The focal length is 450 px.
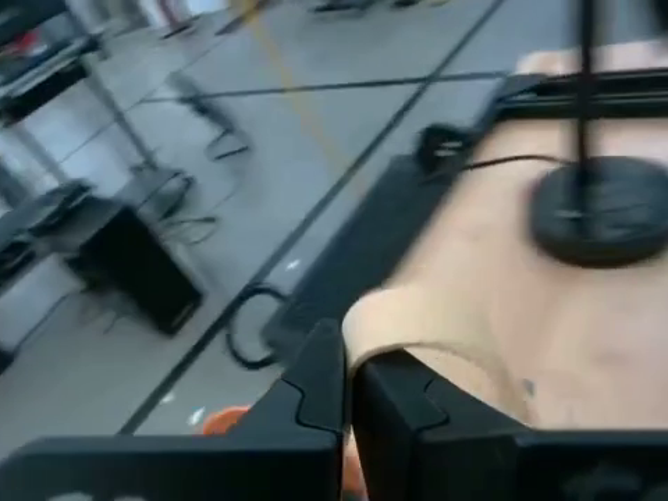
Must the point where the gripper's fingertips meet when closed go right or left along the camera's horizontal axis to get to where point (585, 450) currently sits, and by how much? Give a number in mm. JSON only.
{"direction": "right", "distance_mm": 19}

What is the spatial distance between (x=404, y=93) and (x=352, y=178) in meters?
0.798

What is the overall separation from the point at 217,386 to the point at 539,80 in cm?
132.4

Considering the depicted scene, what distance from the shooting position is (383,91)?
9.231 feet

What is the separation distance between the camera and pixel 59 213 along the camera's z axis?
5.506ft

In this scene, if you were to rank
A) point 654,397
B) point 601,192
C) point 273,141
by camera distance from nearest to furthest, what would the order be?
point 654,397, point 601,192, point 273,141

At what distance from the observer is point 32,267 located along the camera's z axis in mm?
2165

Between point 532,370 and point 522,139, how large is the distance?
31.9 cm

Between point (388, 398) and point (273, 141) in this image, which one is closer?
point (388, 398)

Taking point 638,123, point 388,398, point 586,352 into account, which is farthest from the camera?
point 638,123

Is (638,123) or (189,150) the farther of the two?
(189,150)

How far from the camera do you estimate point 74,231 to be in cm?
156.1

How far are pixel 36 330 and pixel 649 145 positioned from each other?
2599 mm

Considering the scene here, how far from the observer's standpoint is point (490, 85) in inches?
95.17

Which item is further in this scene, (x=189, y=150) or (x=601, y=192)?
(x=189, y=150)

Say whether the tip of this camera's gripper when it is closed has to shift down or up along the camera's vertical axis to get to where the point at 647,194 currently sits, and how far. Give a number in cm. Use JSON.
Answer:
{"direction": "up", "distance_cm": 6.9}

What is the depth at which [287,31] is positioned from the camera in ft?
15.060

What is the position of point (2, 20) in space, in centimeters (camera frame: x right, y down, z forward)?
(-146.7, -102.0, 186.2)

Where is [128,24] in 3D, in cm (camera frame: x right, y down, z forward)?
(-231.6, -254.9, 488.3)

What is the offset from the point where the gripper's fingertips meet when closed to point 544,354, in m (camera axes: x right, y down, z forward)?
(0.163, 0.061, 0.254)

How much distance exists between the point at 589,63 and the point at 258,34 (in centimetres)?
498.2

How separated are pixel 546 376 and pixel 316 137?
2.458 m

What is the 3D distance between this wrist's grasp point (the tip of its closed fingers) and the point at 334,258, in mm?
793

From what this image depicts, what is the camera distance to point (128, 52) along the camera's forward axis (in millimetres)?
4666

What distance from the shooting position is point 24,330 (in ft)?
7.367

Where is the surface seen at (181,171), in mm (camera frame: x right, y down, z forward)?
(-987, -507, 2835)

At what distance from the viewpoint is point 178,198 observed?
102.04 inches
